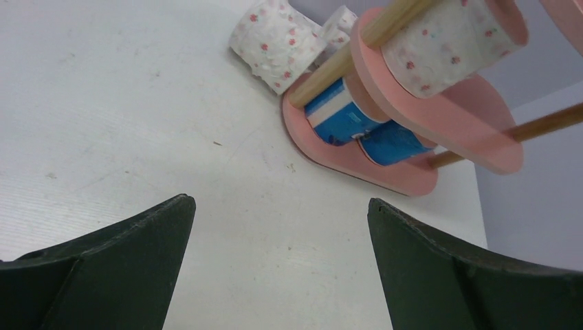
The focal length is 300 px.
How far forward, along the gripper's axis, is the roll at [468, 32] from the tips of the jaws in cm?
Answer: 21 centimeters
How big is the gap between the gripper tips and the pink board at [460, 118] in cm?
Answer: 39 centimeters
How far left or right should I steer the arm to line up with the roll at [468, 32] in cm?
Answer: 18 centimeters right
